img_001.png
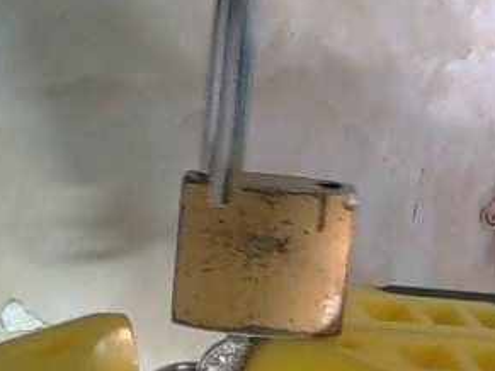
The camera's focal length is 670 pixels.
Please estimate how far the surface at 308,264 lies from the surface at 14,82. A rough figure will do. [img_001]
Around 67mm.

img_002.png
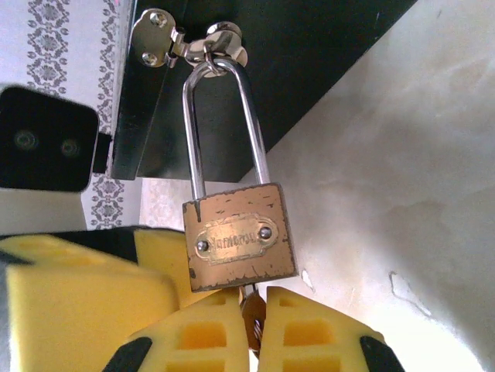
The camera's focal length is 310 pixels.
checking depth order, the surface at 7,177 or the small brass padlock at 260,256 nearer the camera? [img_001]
The small brass padlock at 260,256.

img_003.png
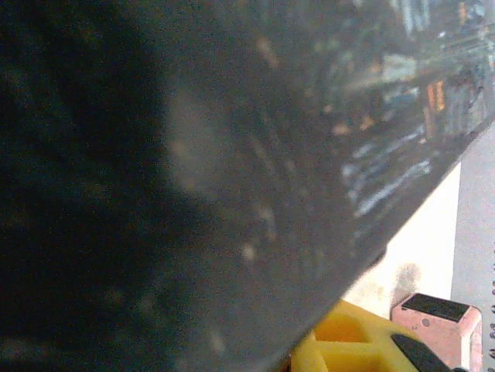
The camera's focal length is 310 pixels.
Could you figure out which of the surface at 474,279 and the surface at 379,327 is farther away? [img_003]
The surface at 474,279.

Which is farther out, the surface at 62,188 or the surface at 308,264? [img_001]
The surface at 62,188.

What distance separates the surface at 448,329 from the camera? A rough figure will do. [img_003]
Around 228mm.

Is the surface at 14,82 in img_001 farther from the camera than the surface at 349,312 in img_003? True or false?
True.

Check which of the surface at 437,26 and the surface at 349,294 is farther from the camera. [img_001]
The surface at 437,26.

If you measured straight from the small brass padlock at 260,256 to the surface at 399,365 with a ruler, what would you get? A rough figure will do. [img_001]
Around 29mm.

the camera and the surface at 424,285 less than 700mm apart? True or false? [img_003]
True.

